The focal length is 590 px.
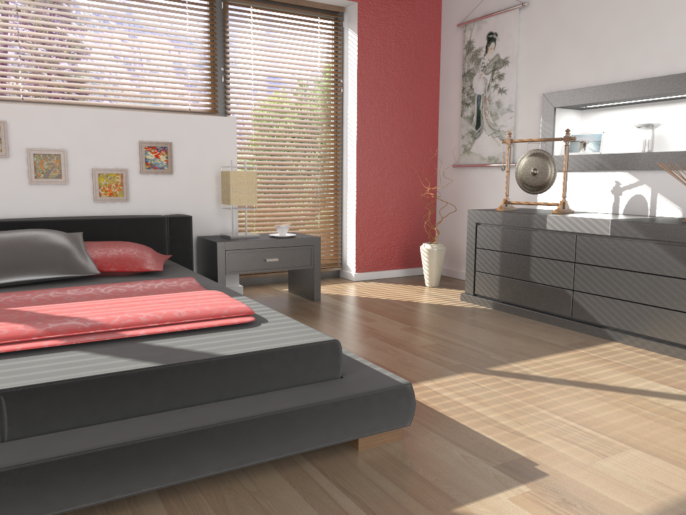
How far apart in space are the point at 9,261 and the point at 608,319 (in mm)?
2888

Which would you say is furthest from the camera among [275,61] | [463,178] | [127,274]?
[463,178]

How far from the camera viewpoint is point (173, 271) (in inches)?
124

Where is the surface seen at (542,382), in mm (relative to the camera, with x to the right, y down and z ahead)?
(800, 500, 2377)

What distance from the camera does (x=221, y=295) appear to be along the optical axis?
2.26m

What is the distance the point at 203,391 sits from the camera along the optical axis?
163 cm

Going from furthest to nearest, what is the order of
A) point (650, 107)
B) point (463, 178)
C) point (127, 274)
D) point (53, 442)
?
point (463, 178), point (650, 107), point (127, 274), point (53, 442)

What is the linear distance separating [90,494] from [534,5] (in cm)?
394

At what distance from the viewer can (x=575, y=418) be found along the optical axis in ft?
6.64

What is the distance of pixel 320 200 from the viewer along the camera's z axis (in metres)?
4.66

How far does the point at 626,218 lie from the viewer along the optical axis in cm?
307

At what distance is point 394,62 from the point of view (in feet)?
15.2

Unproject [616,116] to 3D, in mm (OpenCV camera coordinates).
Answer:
(1753, -903, 3805)

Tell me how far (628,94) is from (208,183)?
2.62 metres

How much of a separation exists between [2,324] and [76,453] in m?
0.66

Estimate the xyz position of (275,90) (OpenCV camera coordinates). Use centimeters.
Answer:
(-50, -123, 437)

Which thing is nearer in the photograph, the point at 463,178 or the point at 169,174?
the point at 169,174

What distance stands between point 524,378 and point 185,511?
149cm

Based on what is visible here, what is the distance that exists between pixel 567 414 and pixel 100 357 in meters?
1.53

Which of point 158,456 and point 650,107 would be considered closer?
point 158,456

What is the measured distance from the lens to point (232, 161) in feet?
12.3

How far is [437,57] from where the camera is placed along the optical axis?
4.84 meters

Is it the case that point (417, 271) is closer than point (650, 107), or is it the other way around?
point (650, 107)
